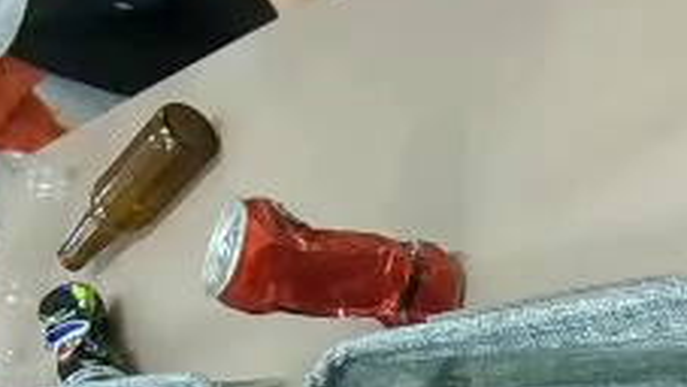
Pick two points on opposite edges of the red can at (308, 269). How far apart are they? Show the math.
Physical size ≈ 12.8 cm
Endpoints: (210, 243), (452, 308)
Size in pixels = √((452 − 210)² + (308 − 243)²) = 251 px
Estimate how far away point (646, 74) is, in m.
0.50
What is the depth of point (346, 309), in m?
0.54
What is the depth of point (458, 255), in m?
0.57
